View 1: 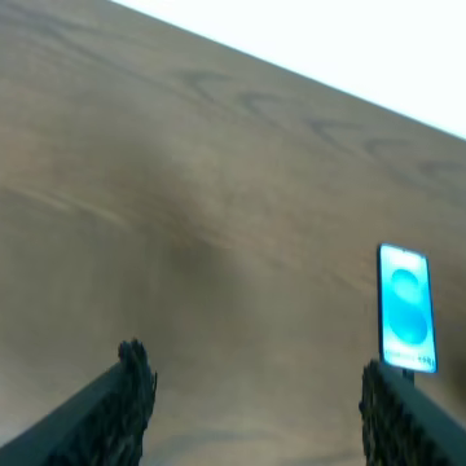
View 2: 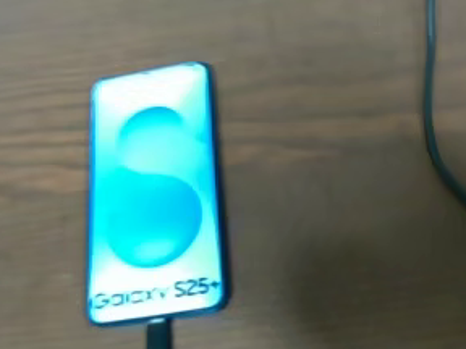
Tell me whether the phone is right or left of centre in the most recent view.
left
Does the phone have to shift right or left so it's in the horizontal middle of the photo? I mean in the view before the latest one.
left
